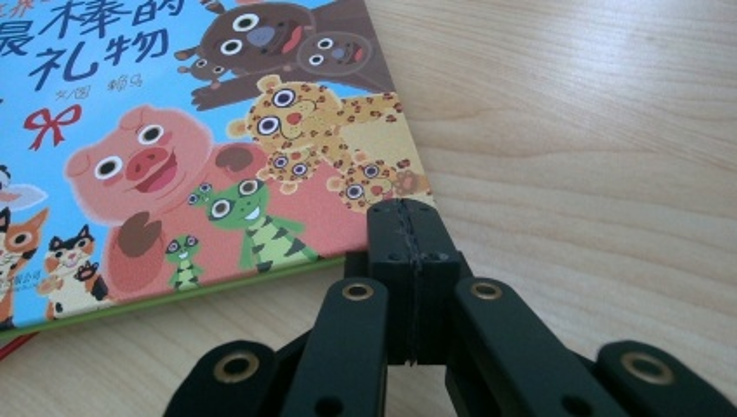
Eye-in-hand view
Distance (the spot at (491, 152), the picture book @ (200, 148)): 106 millimeters
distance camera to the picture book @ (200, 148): 131 millimeters
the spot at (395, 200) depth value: 102 millimeters
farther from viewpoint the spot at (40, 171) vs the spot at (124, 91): the spot at (124, 91)
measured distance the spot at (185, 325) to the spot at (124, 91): 101 millimeters
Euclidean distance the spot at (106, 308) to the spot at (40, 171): 56 millimeters
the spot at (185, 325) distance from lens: 122 millimeters
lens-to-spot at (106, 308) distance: 118 millimeters
